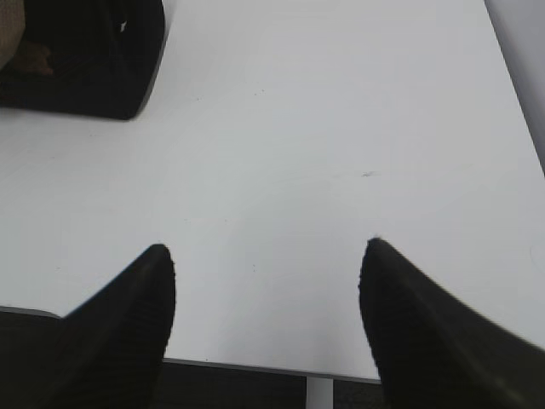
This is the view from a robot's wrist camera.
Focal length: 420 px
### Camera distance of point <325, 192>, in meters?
0.385 meters

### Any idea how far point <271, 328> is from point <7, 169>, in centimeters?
27.1 centimeters

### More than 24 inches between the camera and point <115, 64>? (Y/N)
N

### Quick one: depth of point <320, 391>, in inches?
35.2 inches

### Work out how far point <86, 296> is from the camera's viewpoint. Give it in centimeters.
31.7 centimeters

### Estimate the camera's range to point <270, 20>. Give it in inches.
20.5 inches

